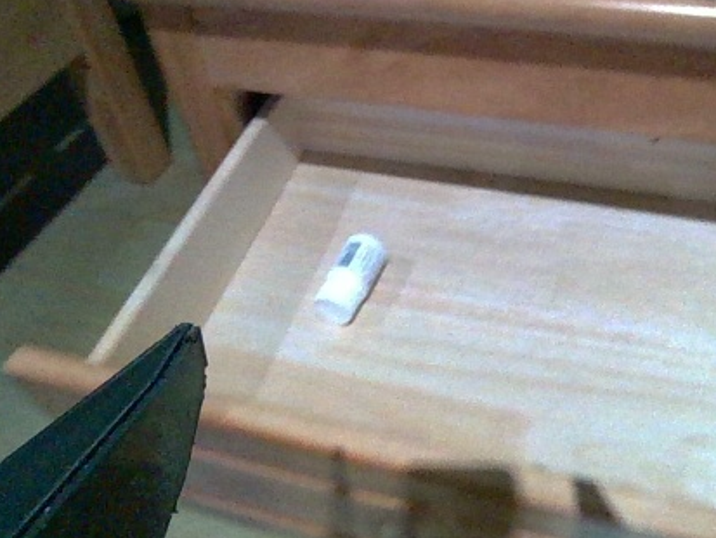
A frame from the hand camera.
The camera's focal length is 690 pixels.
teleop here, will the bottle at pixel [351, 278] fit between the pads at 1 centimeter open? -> no
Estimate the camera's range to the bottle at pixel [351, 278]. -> That's 44.5 centimeters.
